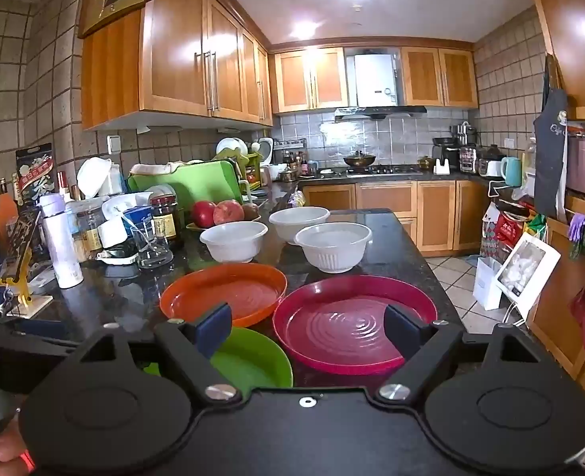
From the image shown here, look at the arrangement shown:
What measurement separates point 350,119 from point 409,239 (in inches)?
111.32

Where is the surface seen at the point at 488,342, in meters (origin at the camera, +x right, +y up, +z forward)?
(0.060, -0.033, 0.073)

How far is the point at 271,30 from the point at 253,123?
972mm

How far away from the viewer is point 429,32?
2151 mm

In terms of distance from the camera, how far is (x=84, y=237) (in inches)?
24.25

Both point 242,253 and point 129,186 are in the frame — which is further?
point 129,186

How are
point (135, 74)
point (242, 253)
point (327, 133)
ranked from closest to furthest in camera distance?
point (242, 253) < point (135, 74) < point (327, 133)

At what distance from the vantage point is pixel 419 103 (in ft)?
8.500

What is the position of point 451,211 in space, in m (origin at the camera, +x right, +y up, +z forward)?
(1.567, 0.257, 2.637)

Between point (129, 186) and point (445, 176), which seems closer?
point (129, 186)

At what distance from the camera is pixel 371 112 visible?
270.2cm

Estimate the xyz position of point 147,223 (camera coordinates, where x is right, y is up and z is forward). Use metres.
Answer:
(-0.334, 0.031, 0.623)

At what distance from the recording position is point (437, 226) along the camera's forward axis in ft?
8.924

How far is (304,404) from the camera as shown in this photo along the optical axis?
5.4 cm

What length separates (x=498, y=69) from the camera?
6.211ft

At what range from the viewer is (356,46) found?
2490 millimetres

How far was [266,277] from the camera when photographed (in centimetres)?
46.1

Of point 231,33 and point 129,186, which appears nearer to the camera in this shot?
point 129,186

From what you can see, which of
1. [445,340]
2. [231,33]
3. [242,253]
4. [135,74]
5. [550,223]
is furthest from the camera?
[231,33]

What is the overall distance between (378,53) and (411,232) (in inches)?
74.54

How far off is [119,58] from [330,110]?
242.9 centimetres

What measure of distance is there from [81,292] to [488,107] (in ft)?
10.811

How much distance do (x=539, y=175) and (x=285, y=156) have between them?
2.468 m
